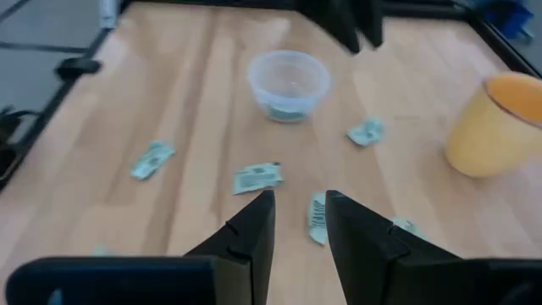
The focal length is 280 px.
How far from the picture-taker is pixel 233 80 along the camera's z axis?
41.9 cm

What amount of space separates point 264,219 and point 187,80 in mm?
383

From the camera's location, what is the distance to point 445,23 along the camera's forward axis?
0.596 metres

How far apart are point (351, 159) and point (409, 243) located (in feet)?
0.934

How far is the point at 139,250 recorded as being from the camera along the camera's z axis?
256 mm

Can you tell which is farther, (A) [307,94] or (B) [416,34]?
(B) [416,34]

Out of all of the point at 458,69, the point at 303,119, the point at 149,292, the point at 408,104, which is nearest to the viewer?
the point at 149,292

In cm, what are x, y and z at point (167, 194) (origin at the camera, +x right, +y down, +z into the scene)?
(-11.5, 4.3, 29.3)

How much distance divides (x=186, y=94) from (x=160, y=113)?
0.166ft

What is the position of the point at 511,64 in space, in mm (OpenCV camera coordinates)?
(437, -165, 495)

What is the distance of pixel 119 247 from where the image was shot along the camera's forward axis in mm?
256

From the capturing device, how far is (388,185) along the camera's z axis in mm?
320

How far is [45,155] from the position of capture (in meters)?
0.313

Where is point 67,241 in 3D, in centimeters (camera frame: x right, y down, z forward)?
(-19.6, 8.3, 25.6)

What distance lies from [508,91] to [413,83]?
158 mm

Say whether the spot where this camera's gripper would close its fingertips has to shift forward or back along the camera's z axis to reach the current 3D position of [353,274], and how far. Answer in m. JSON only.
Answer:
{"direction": "back", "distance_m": 0.031}

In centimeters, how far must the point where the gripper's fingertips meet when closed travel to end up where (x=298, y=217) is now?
18.6

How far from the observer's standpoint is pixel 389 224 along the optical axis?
76 millimetres

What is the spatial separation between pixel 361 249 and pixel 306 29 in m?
0.538

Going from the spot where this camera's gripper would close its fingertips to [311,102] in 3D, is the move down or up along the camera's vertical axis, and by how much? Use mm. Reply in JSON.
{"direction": "up", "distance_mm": 84}

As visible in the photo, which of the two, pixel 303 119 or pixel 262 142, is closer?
pixel 262 142

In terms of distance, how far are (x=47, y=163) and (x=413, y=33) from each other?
65.2 cm

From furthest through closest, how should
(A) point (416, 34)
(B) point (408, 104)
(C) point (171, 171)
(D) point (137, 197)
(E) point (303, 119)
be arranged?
(A) point (416, 34) > (B) point (408, 104) > (E) point (303, 119) > (C) point (171, 171) > (D) point (137, 197)

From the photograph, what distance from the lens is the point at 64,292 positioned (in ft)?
0.117

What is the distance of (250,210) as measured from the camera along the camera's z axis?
0.277 feet

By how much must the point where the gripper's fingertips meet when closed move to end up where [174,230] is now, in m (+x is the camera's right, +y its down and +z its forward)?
(-0.109, 0.057, 0.161)

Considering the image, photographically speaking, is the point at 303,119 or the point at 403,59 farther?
the point at 403,59
